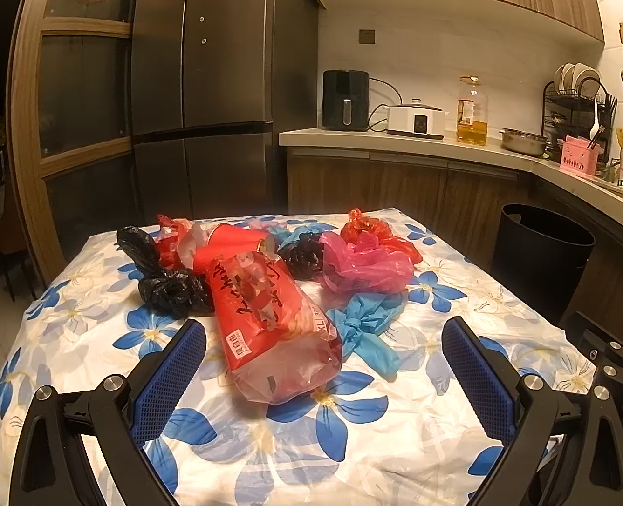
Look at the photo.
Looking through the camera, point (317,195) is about 112 cm away.
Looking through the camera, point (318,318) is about 22 cm away.
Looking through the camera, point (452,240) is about 104 cm away.
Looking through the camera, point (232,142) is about 97 cm away.
